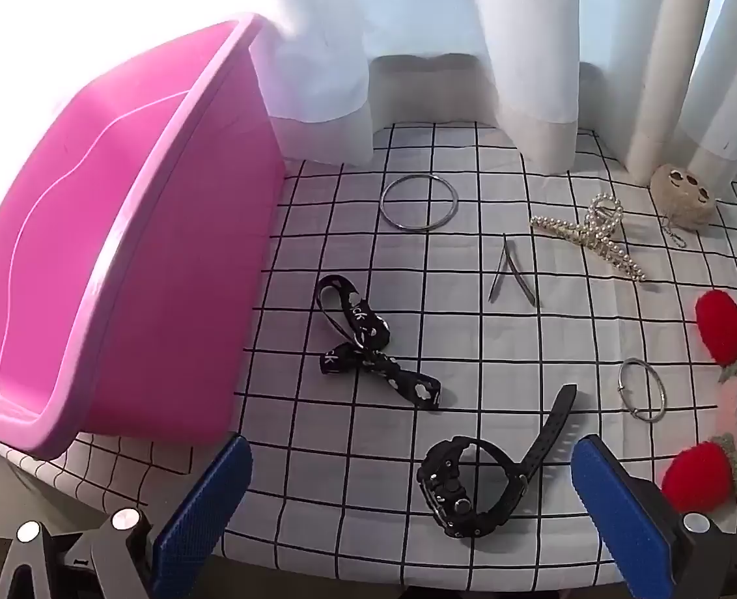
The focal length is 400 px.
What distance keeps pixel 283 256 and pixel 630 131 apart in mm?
365

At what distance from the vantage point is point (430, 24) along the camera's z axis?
326mm

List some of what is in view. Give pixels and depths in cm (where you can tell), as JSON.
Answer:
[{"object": "black watch", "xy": [478, 482], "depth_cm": 25.6}, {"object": "large silver bangle", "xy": [419, 202]}, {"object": "black patterned ribbon", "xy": [367, 345], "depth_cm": 30.7}, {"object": "pink bin", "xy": [107, 280], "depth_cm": 15.5}, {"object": "beige plush keychain", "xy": [686, 195], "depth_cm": 28.4}, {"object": "small silver bracelet", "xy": [644, 390]}]

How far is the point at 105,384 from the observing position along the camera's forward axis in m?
0.163

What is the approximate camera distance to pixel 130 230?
0.167 meters

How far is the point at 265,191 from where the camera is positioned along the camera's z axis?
1.213 feet

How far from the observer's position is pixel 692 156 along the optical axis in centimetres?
29.1

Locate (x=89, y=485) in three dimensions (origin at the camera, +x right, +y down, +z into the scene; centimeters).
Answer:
(-29.4, 18.1, 30.4)

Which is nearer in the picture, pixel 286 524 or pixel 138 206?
pixel 138 206

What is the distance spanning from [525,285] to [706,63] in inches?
11.27

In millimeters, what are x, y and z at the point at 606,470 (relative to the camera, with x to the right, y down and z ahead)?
(58, 42, 79)

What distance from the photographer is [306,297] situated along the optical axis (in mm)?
353

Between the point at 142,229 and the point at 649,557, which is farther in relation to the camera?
the point at 142,229

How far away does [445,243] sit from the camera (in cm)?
35.1

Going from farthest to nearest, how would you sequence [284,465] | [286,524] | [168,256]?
[284,465] > [286,524] > [168,256]

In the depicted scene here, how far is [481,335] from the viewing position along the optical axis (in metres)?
0.306

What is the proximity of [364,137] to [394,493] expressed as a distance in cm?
33.3

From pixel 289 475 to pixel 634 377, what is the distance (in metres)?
0.286
